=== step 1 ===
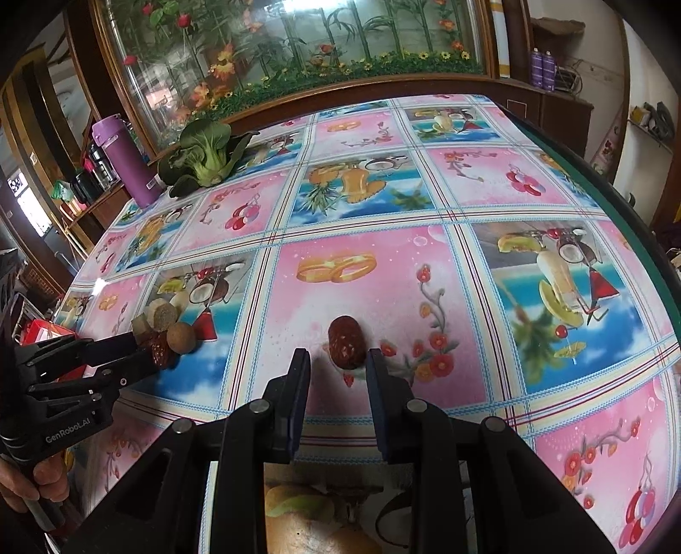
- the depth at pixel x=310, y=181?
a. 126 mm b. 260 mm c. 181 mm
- b.
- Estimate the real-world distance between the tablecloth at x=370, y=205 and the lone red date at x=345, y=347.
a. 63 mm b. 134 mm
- b.
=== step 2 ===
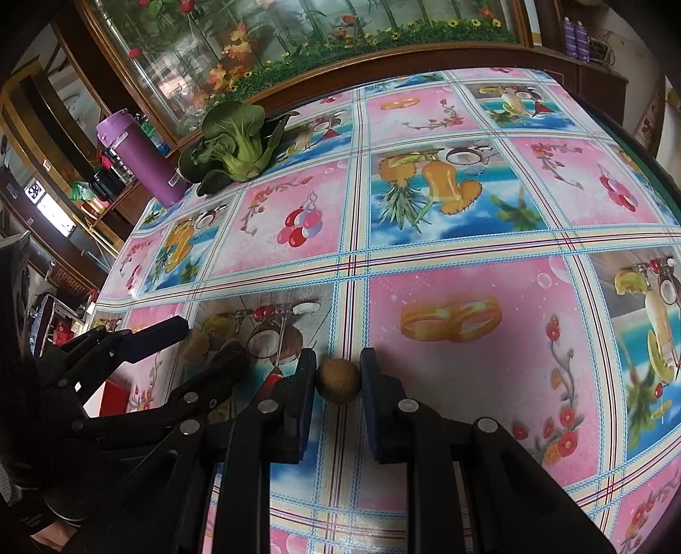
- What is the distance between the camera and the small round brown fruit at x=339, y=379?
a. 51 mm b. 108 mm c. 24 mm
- b.
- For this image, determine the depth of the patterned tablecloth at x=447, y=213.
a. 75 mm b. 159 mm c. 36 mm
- b.
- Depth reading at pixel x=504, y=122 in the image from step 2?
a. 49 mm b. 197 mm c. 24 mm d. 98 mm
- b.
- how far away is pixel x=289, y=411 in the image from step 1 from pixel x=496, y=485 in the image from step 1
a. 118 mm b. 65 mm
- b.
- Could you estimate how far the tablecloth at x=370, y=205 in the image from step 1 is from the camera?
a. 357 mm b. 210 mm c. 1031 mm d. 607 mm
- b.
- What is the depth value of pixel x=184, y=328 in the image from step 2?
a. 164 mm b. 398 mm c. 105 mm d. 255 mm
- a.
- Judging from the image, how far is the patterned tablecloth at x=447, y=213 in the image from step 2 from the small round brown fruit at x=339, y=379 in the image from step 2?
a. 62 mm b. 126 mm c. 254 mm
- b.
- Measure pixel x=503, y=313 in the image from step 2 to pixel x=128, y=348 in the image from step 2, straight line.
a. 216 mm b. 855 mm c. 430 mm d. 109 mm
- a.
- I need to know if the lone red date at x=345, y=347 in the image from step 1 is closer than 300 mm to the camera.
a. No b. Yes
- b.
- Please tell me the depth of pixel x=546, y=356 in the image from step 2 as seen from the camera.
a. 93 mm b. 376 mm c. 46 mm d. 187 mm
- a.
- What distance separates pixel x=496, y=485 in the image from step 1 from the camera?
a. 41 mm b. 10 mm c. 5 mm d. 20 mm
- a.
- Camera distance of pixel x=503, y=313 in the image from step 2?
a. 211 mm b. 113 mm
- b.
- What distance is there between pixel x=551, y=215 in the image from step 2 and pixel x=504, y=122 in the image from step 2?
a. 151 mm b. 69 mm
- a.
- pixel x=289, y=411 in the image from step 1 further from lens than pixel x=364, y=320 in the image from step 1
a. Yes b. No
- b.
